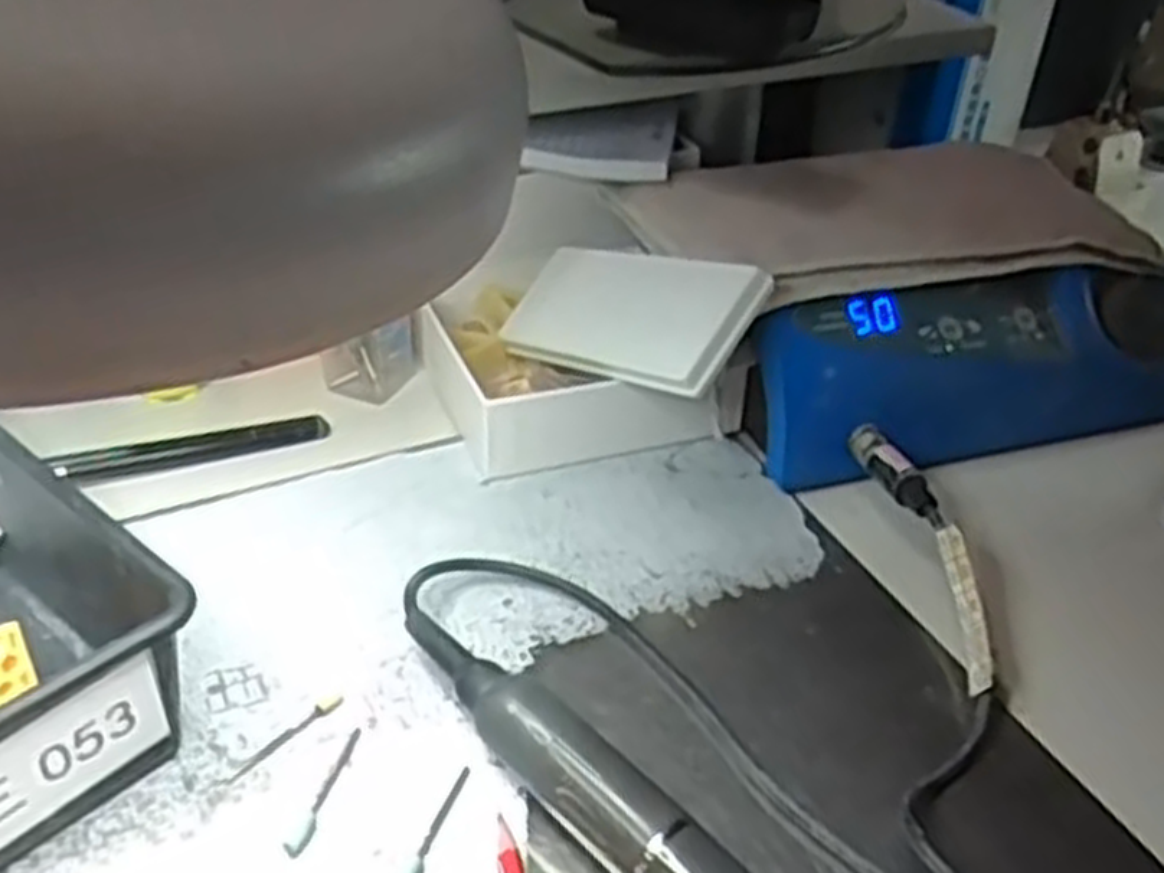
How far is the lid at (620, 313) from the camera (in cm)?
50.8
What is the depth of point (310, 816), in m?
0.364
